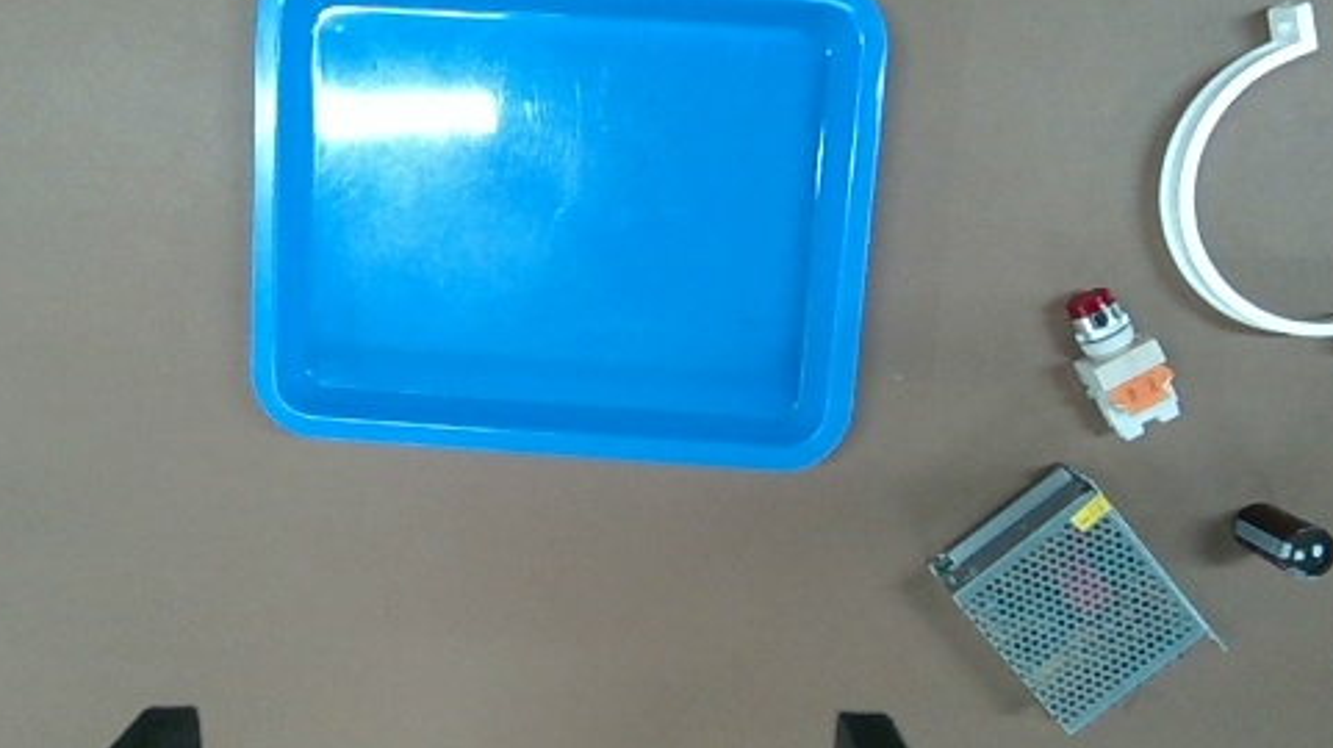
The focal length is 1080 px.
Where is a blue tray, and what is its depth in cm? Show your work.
Pixel: (566, 189)
Edge pixels: (255, 189), (869, 225)
Span in pixels = sqrt((869 - 255)**2 + (225 - 189)**2) = 615 px
Real span ~ 33.2 cm
Distance from the camera = focal length * real span / span in pixels = 1080 * 33.2 / 615 = 58.3 cm
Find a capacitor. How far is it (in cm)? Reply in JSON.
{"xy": [1281, 536], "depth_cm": 57.9}
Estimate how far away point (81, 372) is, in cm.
63.0
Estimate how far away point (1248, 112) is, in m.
0.584
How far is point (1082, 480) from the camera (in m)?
0.599
